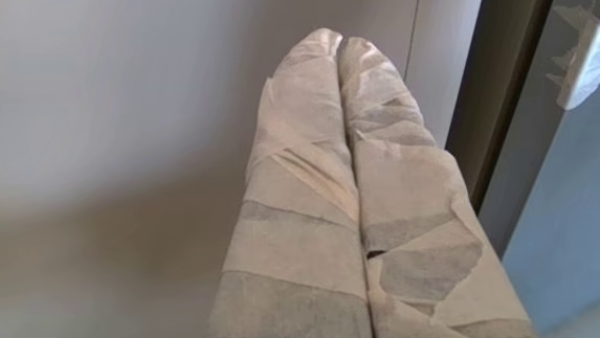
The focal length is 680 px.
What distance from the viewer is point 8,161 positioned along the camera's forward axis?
1.496ft

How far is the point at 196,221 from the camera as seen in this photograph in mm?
607

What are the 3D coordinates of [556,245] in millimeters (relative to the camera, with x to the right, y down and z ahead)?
(290, 85, 813)

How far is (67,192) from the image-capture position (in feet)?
1.652

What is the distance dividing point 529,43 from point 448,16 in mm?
87

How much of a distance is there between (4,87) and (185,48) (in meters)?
0.114

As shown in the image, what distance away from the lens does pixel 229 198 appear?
0.600 metres

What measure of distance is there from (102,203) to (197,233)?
0.372 feet

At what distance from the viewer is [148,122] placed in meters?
0.482

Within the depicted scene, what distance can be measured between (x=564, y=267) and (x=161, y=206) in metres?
0.555

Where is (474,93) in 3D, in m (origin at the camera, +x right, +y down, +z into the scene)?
(0.167, -0.075, 0.672)

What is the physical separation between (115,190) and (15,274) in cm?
11.1

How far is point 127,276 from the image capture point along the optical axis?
0.624 meters

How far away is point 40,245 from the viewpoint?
1.757ft

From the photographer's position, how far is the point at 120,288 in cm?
63.1

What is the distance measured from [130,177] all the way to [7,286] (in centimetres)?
14.0

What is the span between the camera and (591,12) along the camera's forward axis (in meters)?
0.505

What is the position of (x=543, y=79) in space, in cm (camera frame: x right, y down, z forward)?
(20.4, -7.7, 58.5)
